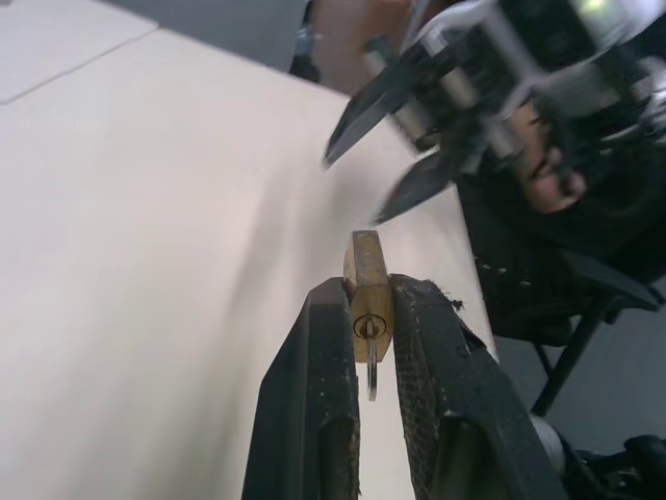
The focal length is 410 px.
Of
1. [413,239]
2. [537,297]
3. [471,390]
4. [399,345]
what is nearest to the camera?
[471,390]

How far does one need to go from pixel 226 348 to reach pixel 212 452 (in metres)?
0.053

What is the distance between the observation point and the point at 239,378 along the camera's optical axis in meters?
0.202

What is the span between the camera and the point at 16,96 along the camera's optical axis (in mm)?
309

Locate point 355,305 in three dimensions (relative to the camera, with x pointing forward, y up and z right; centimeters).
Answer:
(9.3, -1.2, 0.5)

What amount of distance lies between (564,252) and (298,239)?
0.699 meters

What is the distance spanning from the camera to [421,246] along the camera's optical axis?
13.18 inches

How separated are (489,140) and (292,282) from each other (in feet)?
0.460

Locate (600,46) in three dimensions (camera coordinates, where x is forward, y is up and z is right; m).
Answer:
(0.161, 0.082, 0.107)

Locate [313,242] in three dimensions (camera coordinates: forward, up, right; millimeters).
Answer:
(295, 7, -14)

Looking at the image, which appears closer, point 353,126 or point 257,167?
point 353,126

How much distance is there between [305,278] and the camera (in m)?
0.266

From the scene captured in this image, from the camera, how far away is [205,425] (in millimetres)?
180

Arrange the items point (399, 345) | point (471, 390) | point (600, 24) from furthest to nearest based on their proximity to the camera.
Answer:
point (600, 24)
point (399, 345)
point (471, 390)

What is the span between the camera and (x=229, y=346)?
8.38 inches

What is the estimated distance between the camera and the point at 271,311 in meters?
0.238

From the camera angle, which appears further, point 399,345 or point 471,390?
point 399,345

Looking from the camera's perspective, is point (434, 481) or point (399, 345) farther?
point (399, 345)

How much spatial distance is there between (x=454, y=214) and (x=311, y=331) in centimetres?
34.1

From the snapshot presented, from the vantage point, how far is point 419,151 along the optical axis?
206mm

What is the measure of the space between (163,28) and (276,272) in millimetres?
425

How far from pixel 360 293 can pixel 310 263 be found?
0.187 metres

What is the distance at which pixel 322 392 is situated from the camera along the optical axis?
61 millimetres
